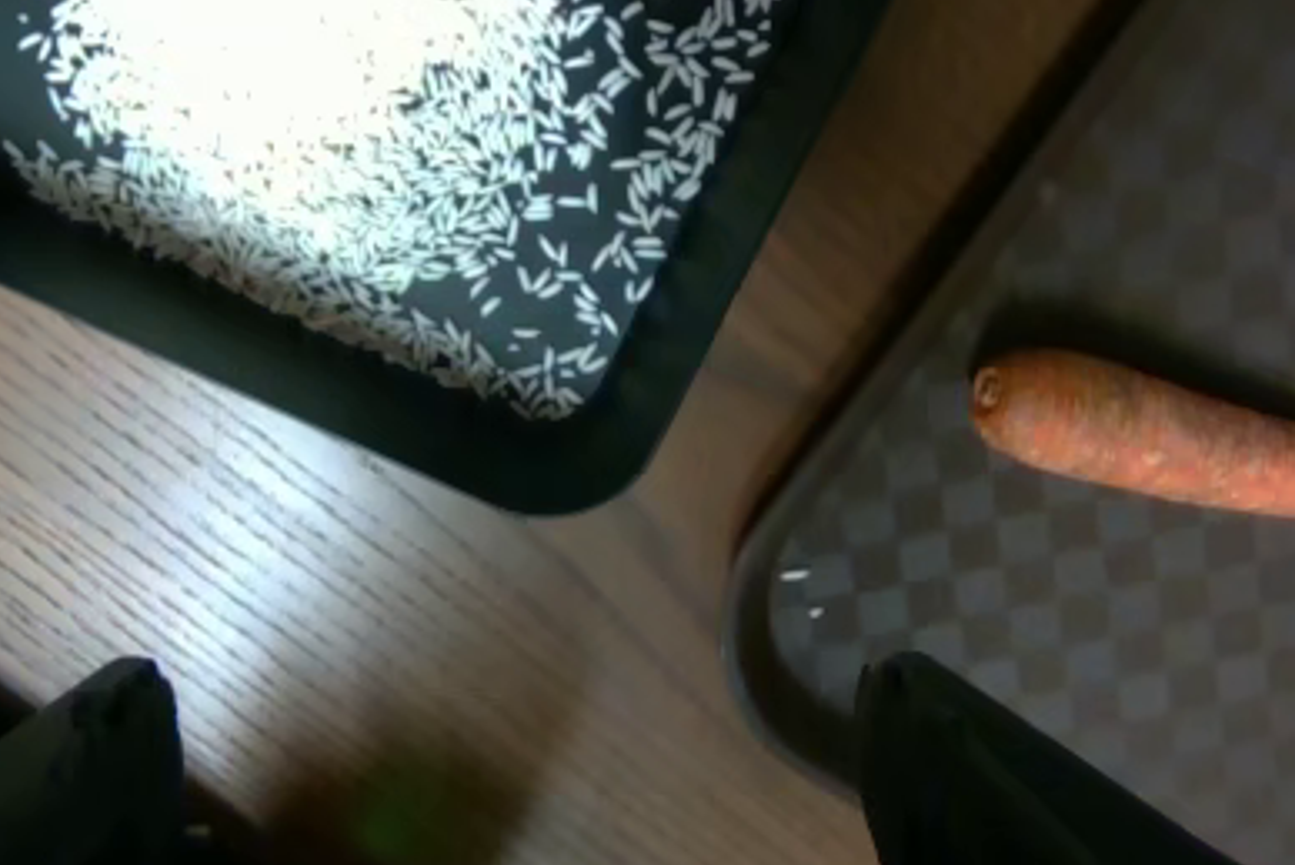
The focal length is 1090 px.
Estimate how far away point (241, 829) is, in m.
0.30
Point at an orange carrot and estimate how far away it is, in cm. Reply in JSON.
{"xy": [1089, 422], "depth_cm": 23.7}
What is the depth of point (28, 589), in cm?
28.6
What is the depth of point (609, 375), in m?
0.27
